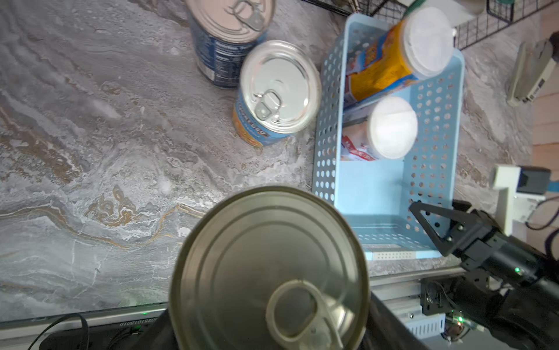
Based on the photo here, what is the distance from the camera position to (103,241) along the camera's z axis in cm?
25.1

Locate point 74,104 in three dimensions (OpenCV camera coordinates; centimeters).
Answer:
(-24.5, -8.5, 23.9)

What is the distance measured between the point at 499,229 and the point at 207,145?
0.414 m

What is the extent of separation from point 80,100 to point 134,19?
11.9 cm

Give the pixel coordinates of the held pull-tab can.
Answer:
[269, 269]

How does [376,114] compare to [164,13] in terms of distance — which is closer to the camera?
[376,114]

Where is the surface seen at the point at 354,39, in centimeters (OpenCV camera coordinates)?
(10.8, -17.6, 26.4)

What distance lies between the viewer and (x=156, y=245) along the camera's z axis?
267mm

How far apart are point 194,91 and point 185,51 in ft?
0.170

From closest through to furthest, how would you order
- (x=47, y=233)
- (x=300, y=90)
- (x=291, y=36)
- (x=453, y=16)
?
(x=300, y=90)
(x=47, y=233)
(x=291, y=36)
(x=453, y=16)

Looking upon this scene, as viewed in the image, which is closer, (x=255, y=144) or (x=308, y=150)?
(x=255, y=144)

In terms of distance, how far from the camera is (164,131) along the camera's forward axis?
0.875ft

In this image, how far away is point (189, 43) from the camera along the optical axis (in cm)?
27.3

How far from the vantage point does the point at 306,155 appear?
0.324 meters

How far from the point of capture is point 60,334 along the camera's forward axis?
0.790ft

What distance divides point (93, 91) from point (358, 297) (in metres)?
0.340

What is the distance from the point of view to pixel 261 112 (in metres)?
0.194

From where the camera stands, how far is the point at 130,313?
25.9cm
